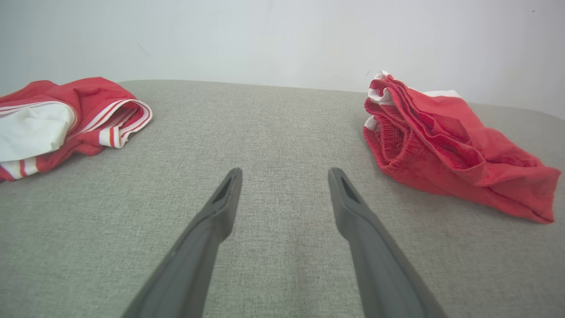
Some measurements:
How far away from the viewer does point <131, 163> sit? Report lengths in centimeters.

approximately 21.0 cm

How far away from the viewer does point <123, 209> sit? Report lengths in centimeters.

approximately 17.4 cm

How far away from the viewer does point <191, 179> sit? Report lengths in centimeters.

approximately 20.0 cm

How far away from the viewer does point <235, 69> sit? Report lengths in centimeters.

approximately 55.9 cm

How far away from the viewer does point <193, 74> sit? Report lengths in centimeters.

approximately 56.0 cm

